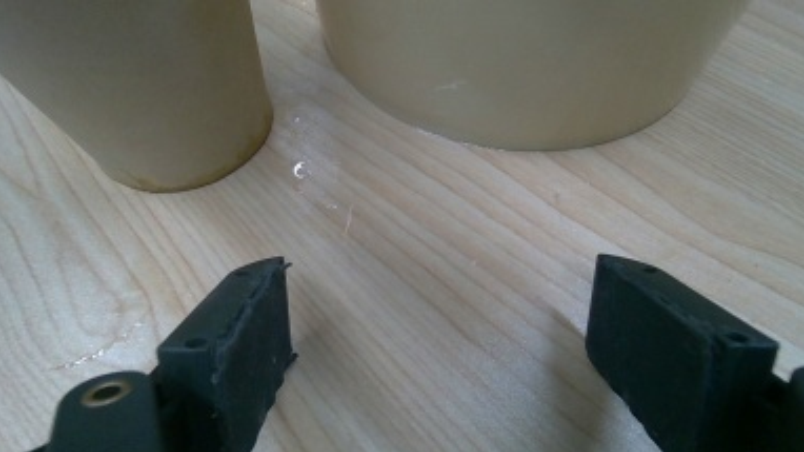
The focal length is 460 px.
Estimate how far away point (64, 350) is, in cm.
10.5
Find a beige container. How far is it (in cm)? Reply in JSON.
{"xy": [512, 74], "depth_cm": 11.4}
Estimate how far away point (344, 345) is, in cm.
10.6
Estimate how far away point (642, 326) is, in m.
0.074
